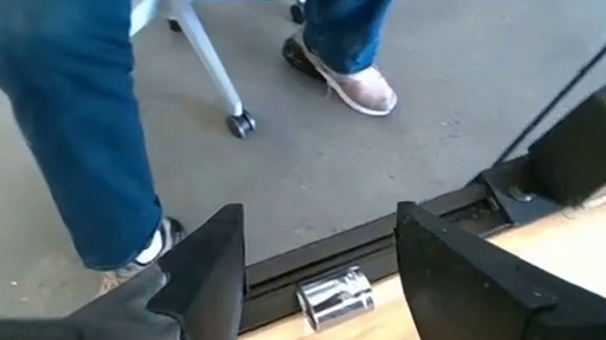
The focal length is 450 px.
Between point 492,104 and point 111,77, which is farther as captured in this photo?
point 492,104

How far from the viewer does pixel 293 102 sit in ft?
3.799

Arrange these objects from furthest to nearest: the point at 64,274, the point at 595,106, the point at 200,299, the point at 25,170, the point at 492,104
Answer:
the point at 492,104, the point at 25,170, the point at 64,274, the point at 595,106, the point at 200,299

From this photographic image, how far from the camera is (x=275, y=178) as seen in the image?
1.067 m

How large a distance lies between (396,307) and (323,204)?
89.4 centimetres

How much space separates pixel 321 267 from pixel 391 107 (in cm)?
104.8

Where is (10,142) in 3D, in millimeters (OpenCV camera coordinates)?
(-730, -69, 1078)

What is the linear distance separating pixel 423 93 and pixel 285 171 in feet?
1.436

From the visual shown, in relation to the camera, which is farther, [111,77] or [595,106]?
[111,77]

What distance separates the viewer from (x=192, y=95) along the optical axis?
3.737 ft

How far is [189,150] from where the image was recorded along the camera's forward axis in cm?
107.6

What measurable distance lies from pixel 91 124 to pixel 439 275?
58.4 cm

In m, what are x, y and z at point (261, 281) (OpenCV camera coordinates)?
(-0.014, 0.038, 0.156)

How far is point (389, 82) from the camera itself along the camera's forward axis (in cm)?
121.1

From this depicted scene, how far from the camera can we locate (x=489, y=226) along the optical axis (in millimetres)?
174

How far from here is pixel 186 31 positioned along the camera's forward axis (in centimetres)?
105.4

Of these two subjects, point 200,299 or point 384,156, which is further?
point 384,156

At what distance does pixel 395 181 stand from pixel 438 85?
323 mm

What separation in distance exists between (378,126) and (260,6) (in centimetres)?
50.2

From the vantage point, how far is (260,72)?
1.185m

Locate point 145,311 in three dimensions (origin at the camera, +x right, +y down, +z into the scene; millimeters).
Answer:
(-21, 19, 59)

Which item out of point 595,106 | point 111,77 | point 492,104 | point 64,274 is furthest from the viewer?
point 492,104

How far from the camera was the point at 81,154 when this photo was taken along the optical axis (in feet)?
1.958
